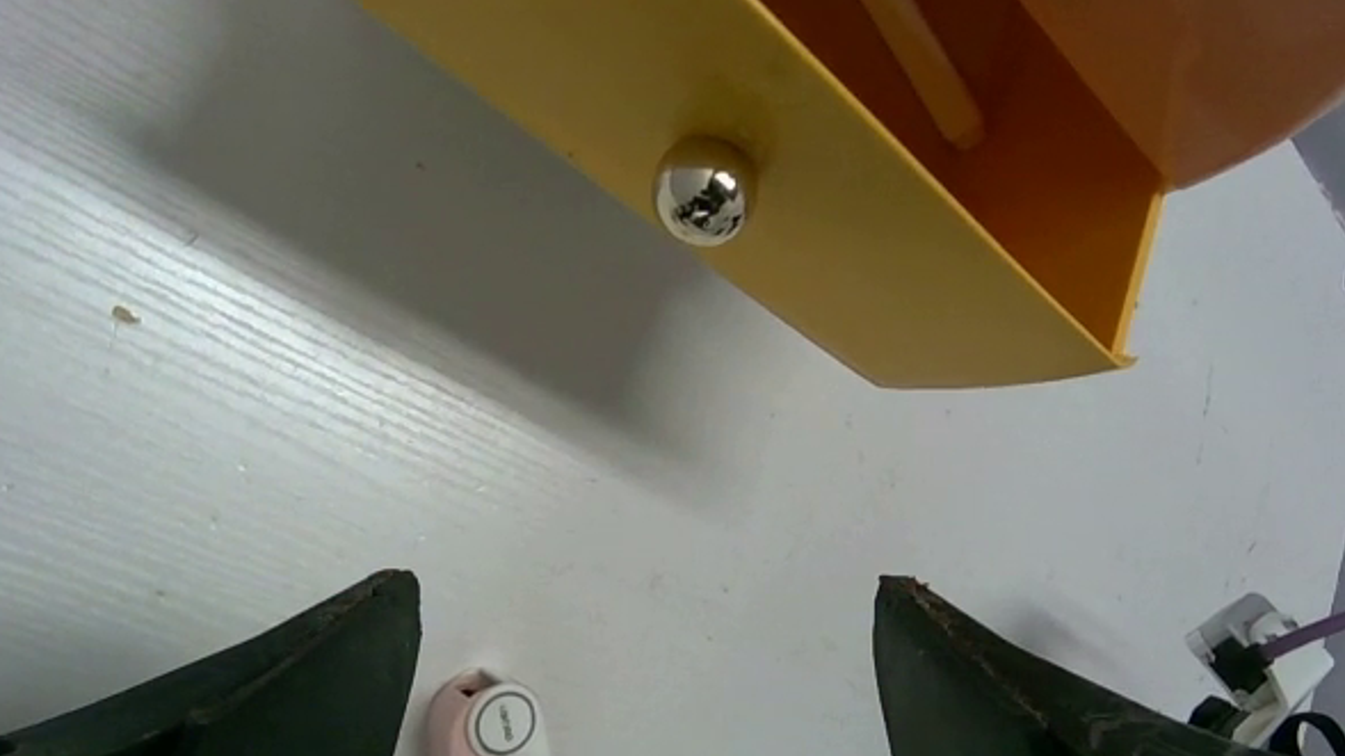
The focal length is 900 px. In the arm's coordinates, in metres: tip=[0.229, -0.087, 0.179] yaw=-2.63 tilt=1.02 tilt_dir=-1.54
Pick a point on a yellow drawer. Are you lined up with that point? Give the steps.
Yellow drawer: at (937, 266)
Where the gripper would land if lowered straight down: (340, 534)
Offset right in the image ≈ 0.085 m
Offset up in the image ≈ 0.067 m
Image right, in the arm's axes = (cos(yaw), sin(yaw)) = (cos(-2.63), sin(-2.63)) = (-0.872, -0.490)
Image up, in the arm's axes = (-sin(yaw), cos(yaw)) = (0.490, -0.872)
Move = offset right × image right + offset up × image up = 0.085 × (-0.872, -0.490) + 0.067 × (0.490, -0.872) = (-0.041, -0.100) m
New position = tip + move = (0.229, -0.087) + (-0.041, -0.100) = (0.188, -0.187) m
Length of the move = √((-0.041)² + (-0.100)²) = 0.108 m
Lined up (within 0.02 m)? 0.108 ≥ 0.02, so no
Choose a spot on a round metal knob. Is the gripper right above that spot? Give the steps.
Round metal knob: at (704, 177)
Where the gripper would land if lowered straight down: (340, 534)
Offset right in the image ≈ 0.032 m
Offset up in the image ≈ 0.082 m
Image right, in the arm's axes = (cos(yaw), sin(yaw)) = (cos(-2.63), sin(-2.63)) = (-0.872, -0.490)
Image up, in the arm's axes = (-sin(yaw), cos(yaw)) = (0.490, -0.872)
Move = offset right × image right + offset up × image up = 0.032 × (-0.872, -0.490) + 0.082 × (0.490, -0.872) = (0.012, -0.087) m
New position = tip + move = (0.229, -0.087) + (0.012, -0.087) = (0.241, -0.174) m
Length of the move = √(0.012² + (-0.087)²) = 0.088 m
Lined up (within 0.02 m)? 0.088 ≥ 0.02, so no
